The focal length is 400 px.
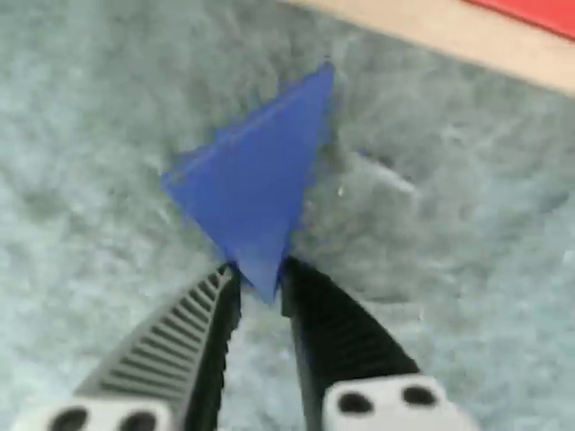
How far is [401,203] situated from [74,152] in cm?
8.4

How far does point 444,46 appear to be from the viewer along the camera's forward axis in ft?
0.301

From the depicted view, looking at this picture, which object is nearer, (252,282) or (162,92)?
(162,92)

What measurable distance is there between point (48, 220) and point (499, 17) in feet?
0.389

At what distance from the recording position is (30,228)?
4.22 inches

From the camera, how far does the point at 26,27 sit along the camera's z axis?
8.5cm

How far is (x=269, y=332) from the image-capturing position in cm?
12.7

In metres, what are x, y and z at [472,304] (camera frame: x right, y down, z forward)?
(0.057, 0.027, 0.126)

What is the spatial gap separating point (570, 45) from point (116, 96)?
0.104 meters

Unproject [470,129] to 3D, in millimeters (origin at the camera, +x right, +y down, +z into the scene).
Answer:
(46, -22, 101)

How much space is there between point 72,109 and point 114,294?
0.053 meters

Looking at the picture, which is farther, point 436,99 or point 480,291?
point 480,291

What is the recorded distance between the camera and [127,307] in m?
0.121

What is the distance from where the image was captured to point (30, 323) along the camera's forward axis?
12.1 centimetres

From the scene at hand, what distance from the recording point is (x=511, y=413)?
14.9 cm

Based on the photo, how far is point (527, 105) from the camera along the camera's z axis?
99mm

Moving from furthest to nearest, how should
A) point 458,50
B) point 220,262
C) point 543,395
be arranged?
1. point 543,395
2. point 220,262
3. point 458,50
